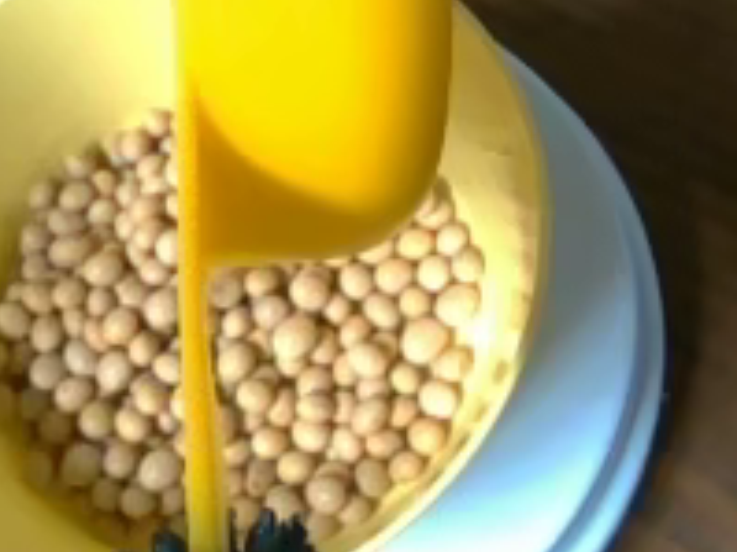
the surface at [516, 361] depth from viewpoint ... 172 millimetres.
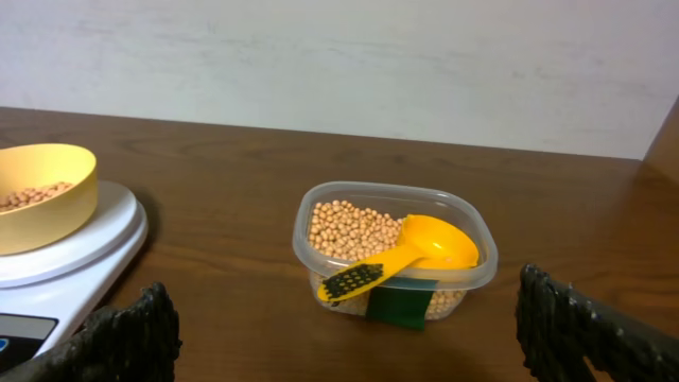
the surface at [105, 148] depth from viewpoint ... 506 millimetres.
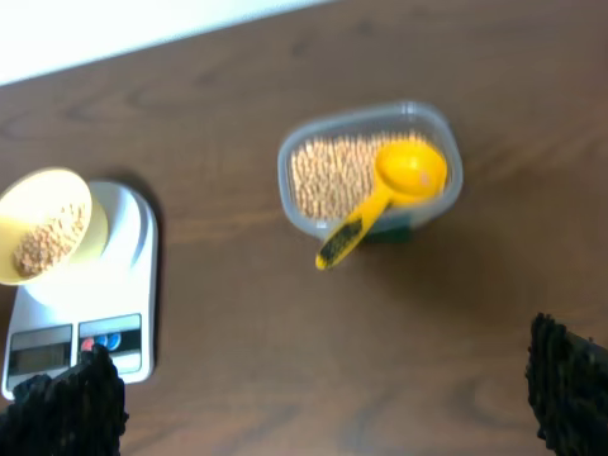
the surface at [568, 290] depth from viewpoint ... 359 millimetres.
